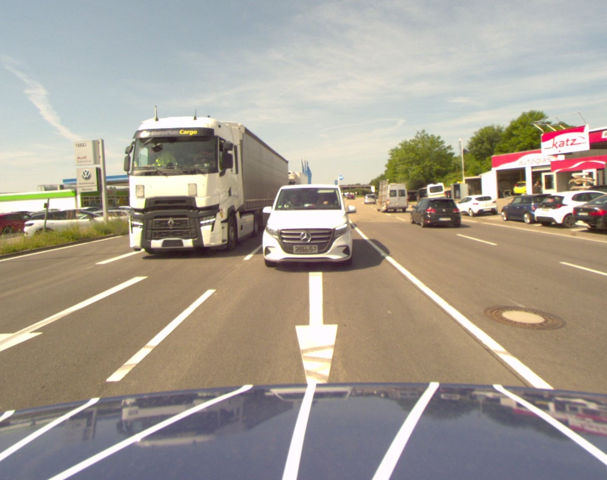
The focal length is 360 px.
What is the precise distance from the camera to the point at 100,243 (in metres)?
14.7

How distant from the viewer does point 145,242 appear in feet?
30.6

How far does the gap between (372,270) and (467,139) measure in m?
52.3

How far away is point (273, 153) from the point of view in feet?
59.0

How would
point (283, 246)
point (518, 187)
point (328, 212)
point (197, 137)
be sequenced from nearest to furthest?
point (283, 246), point (328, 212), point (197, 137), point (518, 187)

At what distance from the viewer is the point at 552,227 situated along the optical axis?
16.0 meters

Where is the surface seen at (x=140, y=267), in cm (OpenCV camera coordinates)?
(-408, 65, 933)

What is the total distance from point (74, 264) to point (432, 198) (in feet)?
134

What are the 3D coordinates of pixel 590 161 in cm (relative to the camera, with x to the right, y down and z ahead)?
(2328, -640, 2822)

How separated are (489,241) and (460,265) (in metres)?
4.65

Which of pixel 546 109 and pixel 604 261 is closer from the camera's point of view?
pixel 604 261

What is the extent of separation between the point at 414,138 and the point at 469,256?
60.2 metres

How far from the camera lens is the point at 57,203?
51.8m

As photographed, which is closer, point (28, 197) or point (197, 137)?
point (197, 137)

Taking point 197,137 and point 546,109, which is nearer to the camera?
point 197,137

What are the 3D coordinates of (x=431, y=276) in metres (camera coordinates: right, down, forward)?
(2.55, 0.69, 7.24)

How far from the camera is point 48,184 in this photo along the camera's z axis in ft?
228

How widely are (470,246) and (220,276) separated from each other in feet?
24.6

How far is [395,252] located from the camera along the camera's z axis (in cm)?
1013

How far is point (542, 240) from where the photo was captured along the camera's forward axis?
12093 mm

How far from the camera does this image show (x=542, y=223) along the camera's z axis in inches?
643

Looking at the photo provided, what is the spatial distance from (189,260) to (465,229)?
11787mm

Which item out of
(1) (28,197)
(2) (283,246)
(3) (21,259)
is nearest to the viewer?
(2) (283,246)
